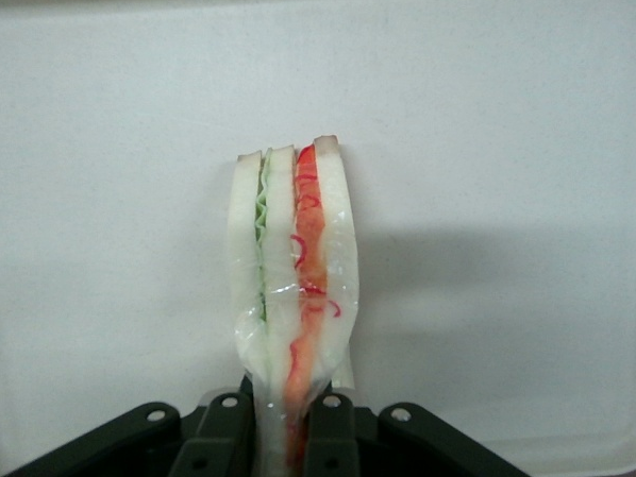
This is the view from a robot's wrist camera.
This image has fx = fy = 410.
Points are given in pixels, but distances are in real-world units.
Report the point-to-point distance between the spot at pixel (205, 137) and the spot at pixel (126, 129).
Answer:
Approx. 3.9 cm
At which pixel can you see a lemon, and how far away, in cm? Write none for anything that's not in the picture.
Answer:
none
